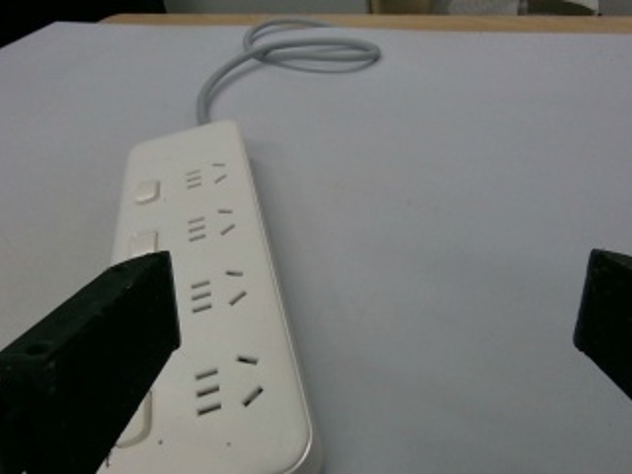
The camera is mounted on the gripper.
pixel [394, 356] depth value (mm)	169
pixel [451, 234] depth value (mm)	208
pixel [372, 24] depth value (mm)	453
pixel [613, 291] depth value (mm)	79
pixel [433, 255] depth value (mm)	201
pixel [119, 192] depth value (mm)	287
